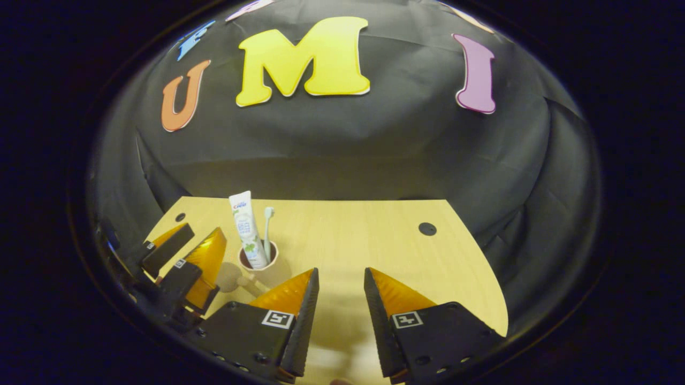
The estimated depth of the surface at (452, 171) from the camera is 42.5cm.
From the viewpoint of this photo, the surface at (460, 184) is 45.5cm away.
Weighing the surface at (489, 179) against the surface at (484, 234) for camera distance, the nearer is the surface at (489, 179).
